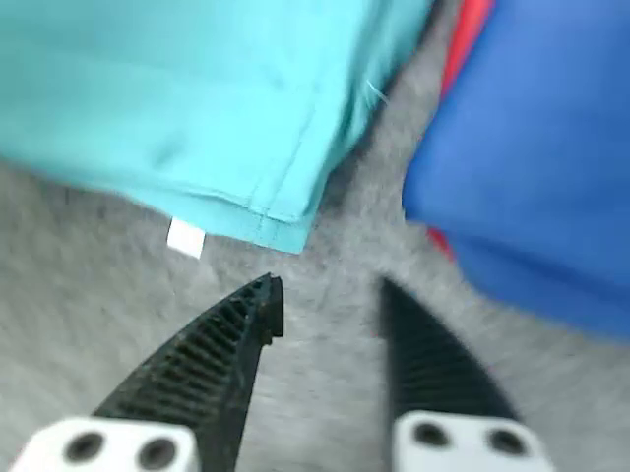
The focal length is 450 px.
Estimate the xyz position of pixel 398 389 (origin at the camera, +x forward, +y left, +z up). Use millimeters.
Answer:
(88, -17, -31)

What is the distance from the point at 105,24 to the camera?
16.7 cm

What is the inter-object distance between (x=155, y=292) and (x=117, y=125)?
7.3 cm

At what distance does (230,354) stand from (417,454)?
1.80 inches

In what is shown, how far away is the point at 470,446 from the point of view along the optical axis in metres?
0.07

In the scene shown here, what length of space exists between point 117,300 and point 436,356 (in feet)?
0.50

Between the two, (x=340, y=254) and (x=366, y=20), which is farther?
(x=340, y=254)

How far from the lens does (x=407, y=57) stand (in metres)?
0.17

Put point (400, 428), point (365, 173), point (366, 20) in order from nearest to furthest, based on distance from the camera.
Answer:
point (400, 428) < point (366, 20) < point (365, 173)

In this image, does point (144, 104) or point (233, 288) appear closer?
point (144, 104)

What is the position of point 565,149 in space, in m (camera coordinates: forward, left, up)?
(0.134, -0.077, 0.024)

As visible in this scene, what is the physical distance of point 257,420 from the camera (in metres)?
0.22

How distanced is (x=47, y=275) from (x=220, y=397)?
0.482 ft

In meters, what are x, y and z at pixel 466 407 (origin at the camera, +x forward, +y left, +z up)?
(0.084, -0.029, -0.033)

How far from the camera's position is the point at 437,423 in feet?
0.26

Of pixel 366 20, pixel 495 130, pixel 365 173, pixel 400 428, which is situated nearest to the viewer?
pixel 400 428

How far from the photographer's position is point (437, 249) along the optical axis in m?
0.19

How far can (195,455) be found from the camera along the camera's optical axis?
0.238 ft

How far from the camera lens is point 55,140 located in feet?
0.56

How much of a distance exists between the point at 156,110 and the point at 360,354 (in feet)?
0.45

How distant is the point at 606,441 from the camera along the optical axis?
0.22 m

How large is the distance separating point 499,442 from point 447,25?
0.483ft
